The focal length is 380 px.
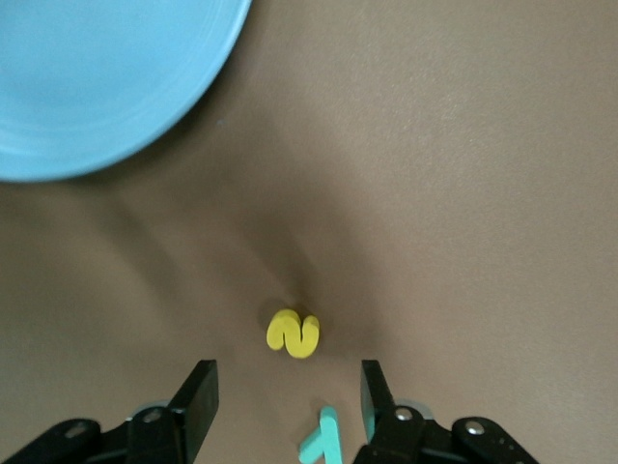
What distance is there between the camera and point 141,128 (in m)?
0.14

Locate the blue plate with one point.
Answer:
(96, 86)

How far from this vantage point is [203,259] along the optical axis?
0.585 ft

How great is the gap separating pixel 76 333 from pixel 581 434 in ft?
0.88

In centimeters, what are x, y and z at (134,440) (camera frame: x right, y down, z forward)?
(-4.8, 5.5, 10.0)

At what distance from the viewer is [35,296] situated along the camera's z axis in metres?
0.19

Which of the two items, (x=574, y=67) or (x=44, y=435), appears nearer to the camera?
(x=44, y=435)

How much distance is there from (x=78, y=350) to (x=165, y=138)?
12.0 centimetres

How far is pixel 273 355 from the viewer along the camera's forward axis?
189 millimetres

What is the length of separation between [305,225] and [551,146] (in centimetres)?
11.3

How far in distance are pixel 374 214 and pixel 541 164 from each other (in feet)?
0.25

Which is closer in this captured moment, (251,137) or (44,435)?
(44,435)

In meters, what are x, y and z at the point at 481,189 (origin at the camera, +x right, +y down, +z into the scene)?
(0.076, -0.021, 0.167)

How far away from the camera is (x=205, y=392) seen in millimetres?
141

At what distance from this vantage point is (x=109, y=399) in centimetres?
19.9

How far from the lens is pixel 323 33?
0.504ft

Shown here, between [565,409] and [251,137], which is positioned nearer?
[251,137]

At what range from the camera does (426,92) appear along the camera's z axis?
0.16 m
